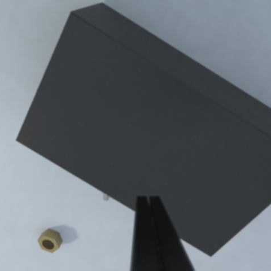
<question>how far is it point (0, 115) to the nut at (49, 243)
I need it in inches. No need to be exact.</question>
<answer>5 inches</answer>
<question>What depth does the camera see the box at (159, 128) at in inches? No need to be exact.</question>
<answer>7 inches</answer>
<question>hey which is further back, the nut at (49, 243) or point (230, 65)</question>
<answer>the nut at (49, 243)</answer>
